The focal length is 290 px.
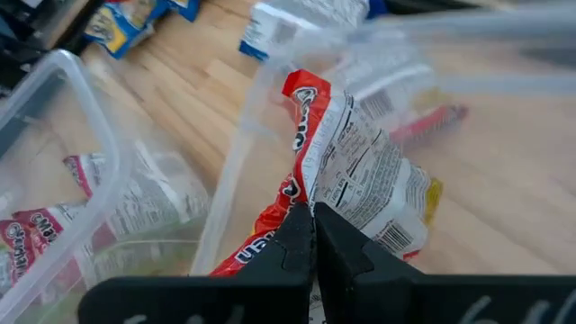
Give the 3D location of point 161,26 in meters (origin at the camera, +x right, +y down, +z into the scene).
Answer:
(-0.218, -0.239, 0.505)

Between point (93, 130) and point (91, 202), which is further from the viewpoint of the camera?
point (93, 130)

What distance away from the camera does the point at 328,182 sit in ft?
0.39

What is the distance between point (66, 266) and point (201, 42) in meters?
0.36

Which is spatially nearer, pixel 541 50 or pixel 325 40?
pixel 541 50

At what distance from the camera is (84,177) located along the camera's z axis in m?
0.28

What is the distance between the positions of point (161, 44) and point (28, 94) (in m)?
0.26

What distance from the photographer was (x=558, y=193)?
19.8cm

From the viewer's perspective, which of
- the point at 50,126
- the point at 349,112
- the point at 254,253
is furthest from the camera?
the point at 50,126

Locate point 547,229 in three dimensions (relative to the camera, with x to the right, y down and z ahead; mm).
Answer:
(175, 44, 194)

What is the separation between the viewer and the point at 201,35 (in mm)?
445

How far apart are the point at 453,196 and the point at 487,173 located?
0.03 metres

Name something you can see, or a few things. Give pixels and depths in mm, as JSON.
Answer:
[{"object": "red-and-white noodle packet", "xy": [369, 171], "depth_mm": 133}]

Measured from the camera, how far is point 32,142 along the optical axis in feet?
0.94

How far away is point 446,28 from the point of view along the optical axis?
0.886 ft

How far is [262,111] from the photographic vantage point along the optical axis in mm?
338

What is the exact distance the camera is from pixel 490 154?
22.4cm

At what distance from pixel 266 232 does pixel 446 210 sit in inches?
6.99
